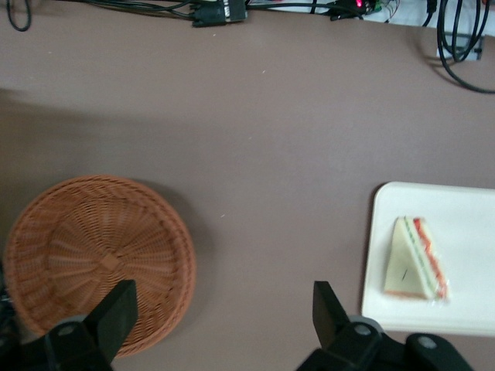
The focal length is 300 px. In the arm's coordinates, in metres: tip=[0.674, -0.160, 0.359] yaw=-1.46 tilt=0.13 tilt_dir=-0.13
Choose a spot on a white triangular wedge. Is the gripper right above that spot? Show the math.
White triangular wedge: at (415, 259)
Going straight down, the gripper lands at: (235, 211)
Error right in the image ≈ 0.291 m
Error up in the image ≈ -0.075 m
Image right, in the arm's axes = (cos(yaw), sin(yaw)) = (cos(-1.46), sin(-1.46)) = (0.111, -0.994)
Image up, in the arm's axes = (-sin(yaw), cos(yaw)) = (0.994, 0.111)
Move = error right × image right + error up × image up = 0.291 × (0.111, -0.994) + (-0.075) × (0.994, 0.111) = (-0.042, -0.298) m
New position = tip + move = (0.674, -0.160) + (-0.042, -0.298) = (0.632, -0.458) m
Length of the move = √((-0.042)² + (-0.298)²) = 0.301 m
Lined up (within 0.02 m)? 0.301 ≥ 0.02, so no
